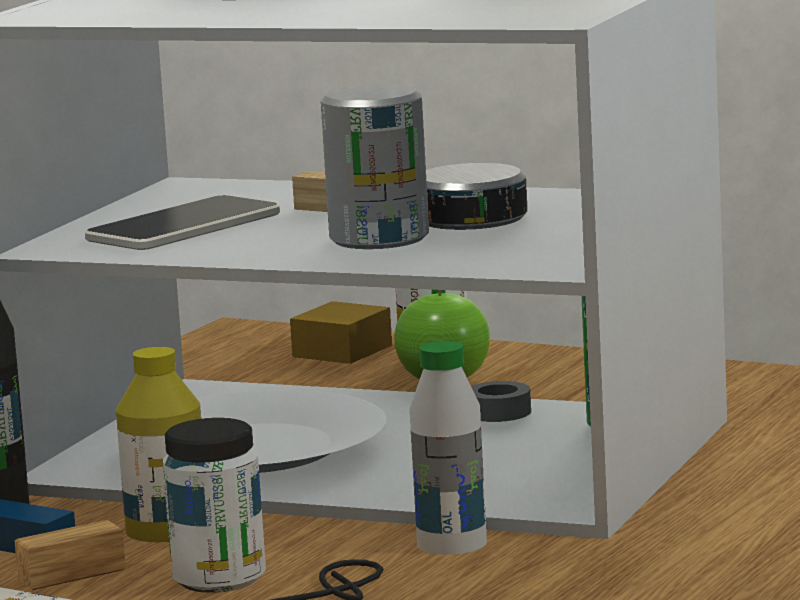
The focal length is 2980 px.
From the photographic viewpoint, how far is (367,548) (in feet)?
6.828

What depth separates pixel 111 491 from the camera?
7.279 feet

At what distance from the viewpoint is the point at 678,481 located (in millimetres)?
2191

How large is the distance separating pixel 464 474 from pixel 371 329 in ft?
1.819

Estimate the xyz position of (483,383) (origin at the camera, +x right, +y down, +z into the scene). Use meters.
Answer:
(0.067, 0.067, 2.376)

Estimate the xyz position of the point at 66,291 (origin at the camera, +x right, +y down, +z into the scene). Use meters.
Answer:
(-0.260, -0.007, 2.318)

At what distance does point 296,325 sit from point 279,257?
0.434 meters

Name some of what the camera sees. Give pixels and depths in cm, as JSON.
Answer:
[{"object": "can", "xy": [375, 166], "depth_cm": 214.9}, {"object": "phone", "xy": [181, 222], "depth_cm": 225.6}]

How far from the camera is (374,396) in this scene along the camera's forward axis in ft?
7.964

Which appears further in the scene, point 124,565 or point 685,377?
point 685,377

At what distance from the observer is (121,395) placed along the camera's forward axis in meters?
2.410

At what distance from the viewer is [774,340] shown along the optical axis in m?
4.861

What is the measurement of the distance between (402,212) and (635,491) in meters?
0.263

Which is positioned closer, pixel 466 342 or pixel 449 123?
pixel 466 342

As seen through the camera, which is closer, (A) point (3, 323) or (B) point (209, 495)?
(B) point (209, 495)

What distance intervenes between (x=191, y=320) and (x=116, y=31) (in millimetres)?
2528

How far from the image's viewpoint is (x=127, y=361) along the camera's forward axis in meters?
2.417

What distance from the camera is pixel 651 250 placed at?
213.6cm
